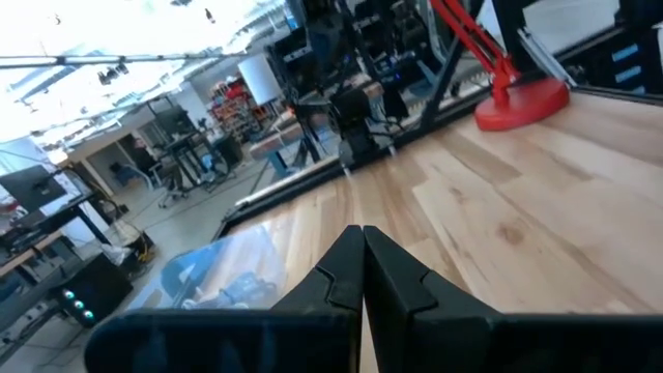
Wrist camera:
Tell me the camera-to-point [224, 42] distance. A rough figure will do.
The depth is 5.0 m.
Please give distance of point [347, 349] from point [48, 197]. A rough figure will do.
Just about 4.6 m.
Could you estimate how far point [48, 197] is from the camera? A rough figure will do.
Depth: 3.5 m.
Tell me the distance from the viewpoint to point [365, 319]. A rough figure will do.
Depth: 0.3 m.
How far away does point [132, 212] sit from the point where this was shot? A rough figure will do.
It's roughly 4.9 m from the lens.
